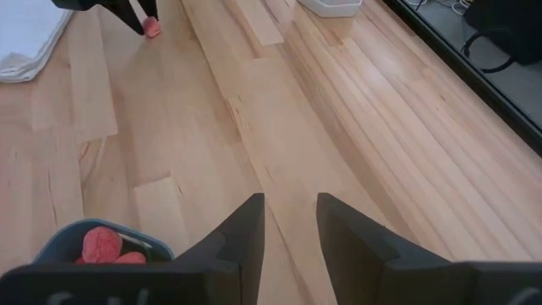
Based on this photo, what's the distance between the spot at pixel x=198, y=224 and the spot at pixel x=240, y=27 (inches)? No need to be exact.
13 inches.

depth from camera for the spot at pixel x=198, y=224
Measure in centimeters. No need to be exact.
29 centimeters.

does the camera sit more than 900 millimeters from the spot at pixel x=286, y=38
No.

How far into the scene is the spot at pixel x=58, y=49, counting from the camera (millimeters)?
402 millimeters.

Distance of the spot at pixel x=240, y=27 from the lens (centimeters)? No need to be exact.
47 centimeters.

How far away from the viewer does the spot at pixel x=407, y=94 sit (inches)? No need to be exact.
17 inches.

